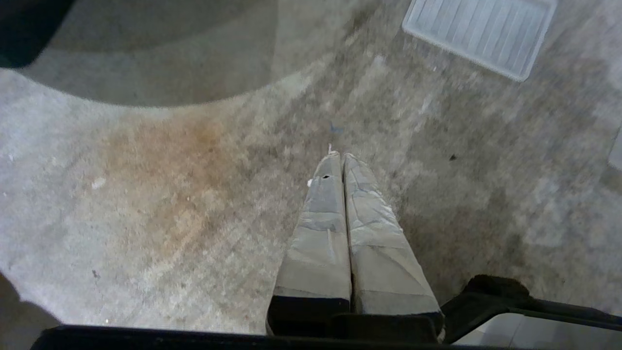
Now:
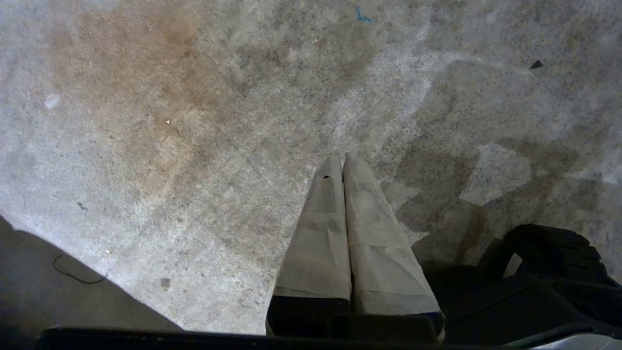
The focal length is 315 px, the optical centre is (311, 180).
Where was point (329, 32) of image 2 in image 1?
[312, 137]
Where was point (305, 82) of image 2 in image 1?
[295, 169]
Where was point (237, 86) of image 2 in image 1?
[245, 172]
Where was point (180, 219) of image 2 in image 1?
[183, 285]
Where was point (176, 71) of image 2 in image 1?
[200, 161]
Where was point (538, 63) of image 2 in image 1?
[453, 157]
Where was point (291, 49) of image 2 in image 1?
[286, 147]
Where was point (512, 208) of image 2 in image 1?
[462, 266]
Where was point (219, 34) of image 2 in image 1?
[236, 137]
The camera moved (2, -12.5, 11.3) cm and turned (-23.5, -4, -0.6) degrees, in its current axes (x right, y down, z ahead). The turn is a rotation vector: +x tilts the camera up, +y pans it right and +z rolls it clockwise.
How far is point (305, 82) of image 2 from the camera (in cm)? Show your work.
Match in image 1: (295, 169)
Lens distortion: small
Without the rotation = (295, 169) rotated by (23.5, 4, 0.6) degrees = (318, 30)
Parallax in y = 30 - 82 = -52 px
Pixels from centre = 30 - 180 = -150 px
Depth = (focal length * move down - pixels from centre * move ahead) / parallax = (315 * (-12.5) - (-150) * 11.3) / (-52) = (-3937.5 - (-1695)) / (-52) = -2242.5 / (-52) = 43.1 cm
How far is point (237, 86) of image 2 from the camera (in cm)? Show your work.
Match in image 1: (245, 172)
Lens distortion: small
Without the rotation = (245, 172) rotated by (23.5, 4, 0.6) degrees = (263, 34)
Parallax in y = 34 - 86 = -52 px
Pixels from centre = 34 - 180 = -146 px
Depth = (focal length * move down - pixels from centre * move ahead) / parallax = (315 * (-12.5) - (-146) * 11.3) / (-52) = (-3937.5 - (-1649.8)) / (-52) = -2287.7 / (-52) = 44.0 cm
